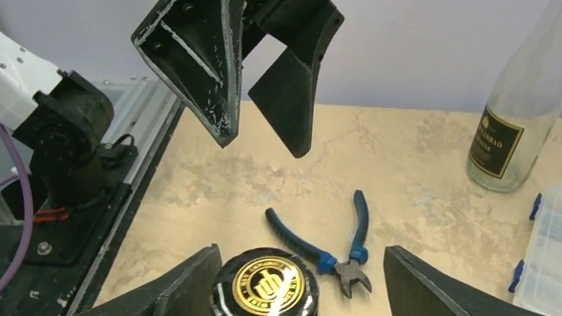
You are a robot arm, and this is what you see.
> Turning the picture 90 degrees anticlockwise into portrait, which half would hold the bottle @ (530, 91), the top or bottom?
top
> Suppose another picture is butted against this photo's left edge. Is the bottle @ (530, 91) nearer that shared border than the opposite edge?
no
